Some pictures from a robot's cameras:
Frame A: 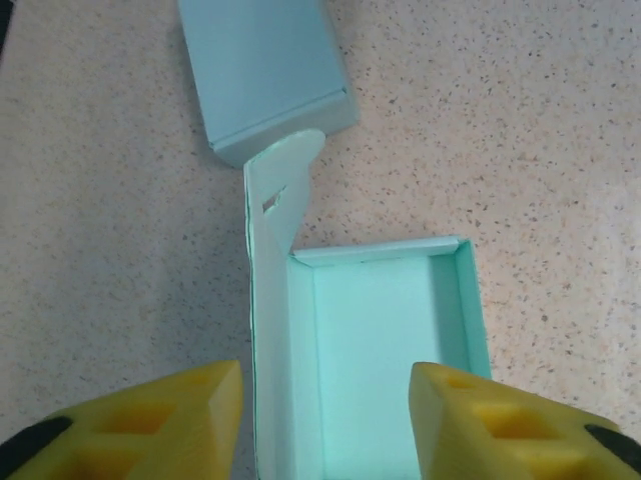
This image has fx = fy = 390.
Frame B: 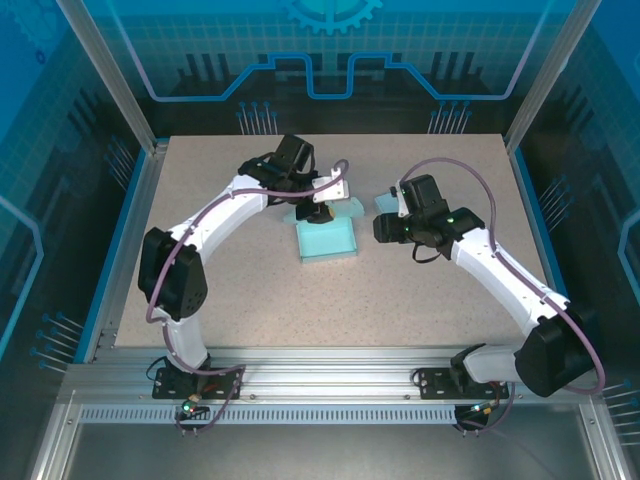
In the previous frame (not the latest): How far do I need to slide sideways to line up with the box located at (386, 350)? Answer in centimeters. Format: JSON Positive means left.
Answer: {"left_cm": -4.0}
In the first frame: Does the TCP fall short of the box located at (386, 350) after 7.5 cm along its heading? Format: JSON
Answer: {"value": true}
